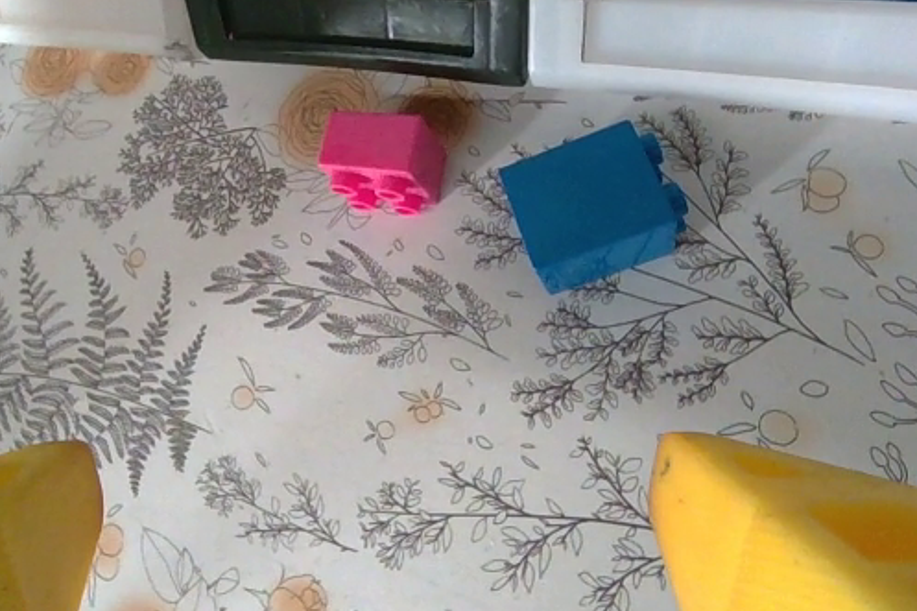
If the picture were mirrored vertically, on which side of the pink lego at <381, 155> would the blue lego at <596, 211> show up, right or left?
a: right
b: left
a
If the robot exchanged the positions of the pink lego at <381, 155> and the blue lego at <596, 211>, would the blue lego at <596, 211> appear on the left or right of the pink lego at <381, 155>?
a: right
b: left
b
